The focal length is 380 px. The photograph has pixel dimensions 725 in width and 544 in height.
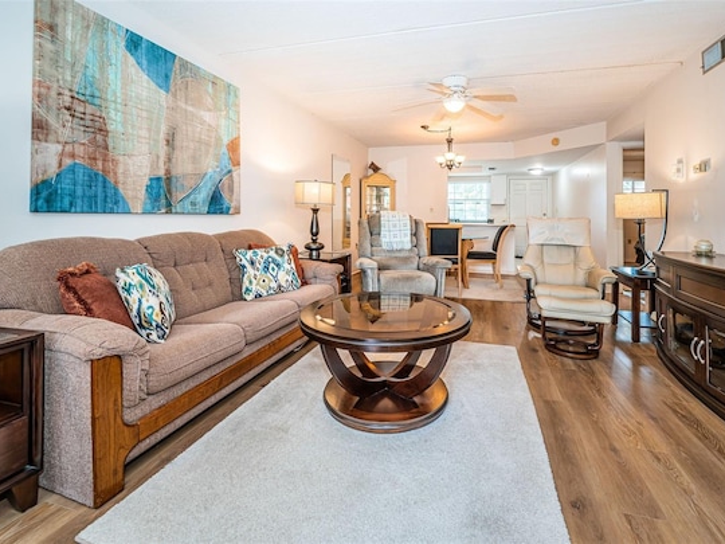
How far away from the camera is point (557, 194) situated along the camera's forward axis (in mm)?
8755

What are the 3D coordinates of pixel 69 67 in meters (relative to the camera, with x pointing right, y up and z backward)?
(-1.65, 1.16, -2.27)

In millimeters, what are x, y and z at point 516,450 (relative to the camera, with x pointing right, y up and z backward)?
(717, -827, -1719)

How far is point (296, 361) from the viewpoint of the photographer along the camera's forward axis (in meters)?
2.94

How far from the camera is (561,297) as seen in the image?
324 centimetres

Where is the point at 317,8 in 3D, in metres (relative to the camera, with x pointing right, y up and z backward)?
(-0.30, 1.80, -2.62)

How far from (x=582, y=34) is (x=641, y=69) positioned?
119cm

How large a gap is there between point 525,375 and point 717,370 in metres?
1.04

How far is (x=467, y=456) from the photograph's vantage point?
169 cm

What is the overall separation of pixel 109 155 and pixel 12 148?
0.48 metres

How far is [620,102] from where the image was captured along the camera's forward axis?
4514 mm

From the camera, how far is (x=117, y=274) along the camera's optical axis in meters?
2.07

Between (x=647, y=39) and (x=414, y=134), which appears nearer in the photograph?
(x=647, y=39)

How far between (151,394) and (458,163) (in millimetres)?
5096

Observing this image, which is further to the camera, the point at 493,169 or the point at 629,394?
the point at 493,169

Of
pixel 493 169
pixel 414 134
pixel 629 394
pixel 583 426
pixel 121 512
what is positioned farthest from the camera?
pixel 493 169

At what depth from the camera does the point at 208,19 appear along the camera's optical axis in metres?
2.80

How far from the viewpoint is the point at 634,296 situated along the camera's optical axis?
3192mm

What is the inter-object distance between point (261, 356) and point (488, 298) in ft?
11.9

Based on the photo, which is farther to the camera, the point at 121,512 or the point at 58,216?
the point at 58,216

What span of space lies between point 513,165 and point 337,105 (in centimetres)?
467

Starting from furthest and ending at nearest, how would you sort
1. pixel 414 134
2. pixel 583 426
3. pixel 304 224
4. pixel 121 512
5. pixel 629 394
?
pixel 414 134
pixel 304 224
pixel 629 394
pixel 583 426
pixel 121 512

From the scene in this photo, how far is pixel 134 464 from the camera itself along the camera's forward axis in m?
1.76
